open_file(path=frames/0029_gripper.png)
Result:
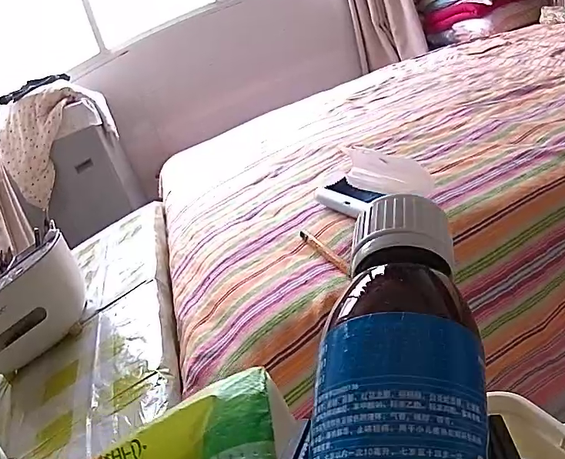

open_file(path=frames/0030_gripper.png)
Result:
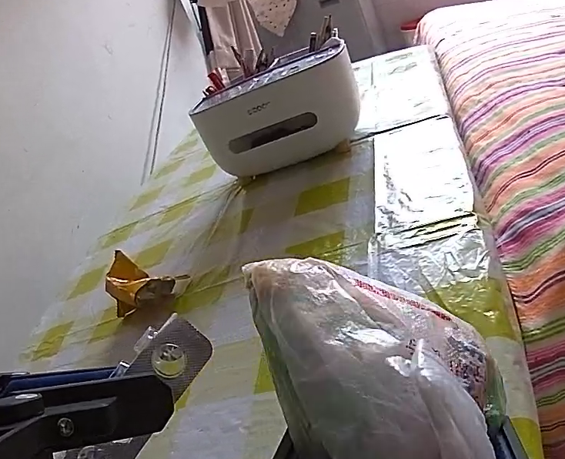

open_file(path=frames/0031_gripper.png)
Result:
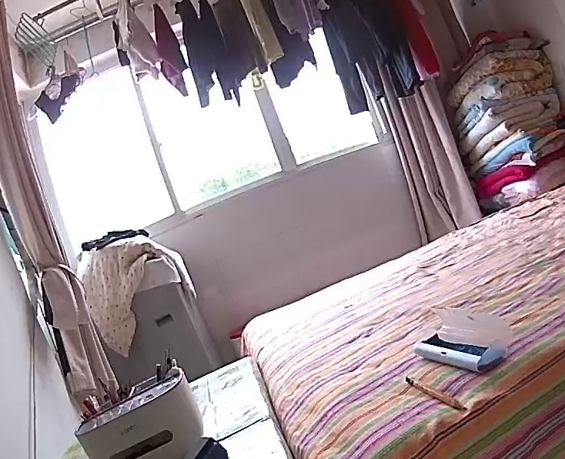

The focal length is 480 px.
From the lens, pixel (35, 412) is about 1.36 meters away.
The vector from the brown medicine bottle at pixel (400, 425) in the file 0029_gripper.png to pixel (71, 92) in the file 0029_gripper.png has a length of 2.37 meters.
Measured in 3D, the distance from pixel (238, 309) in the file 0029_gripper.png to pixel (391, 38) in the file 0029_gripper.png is 2.65 meters.
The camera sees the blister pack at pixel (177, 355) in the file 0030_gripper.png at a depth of 0.15 meters.
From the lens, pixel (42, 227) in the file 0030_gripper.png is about 0.88 meters away.
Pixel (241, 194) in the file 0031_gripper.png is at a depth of 3.02 meters.
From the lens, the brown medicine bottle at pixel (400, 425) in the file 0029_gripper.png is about 0.08 meters away.
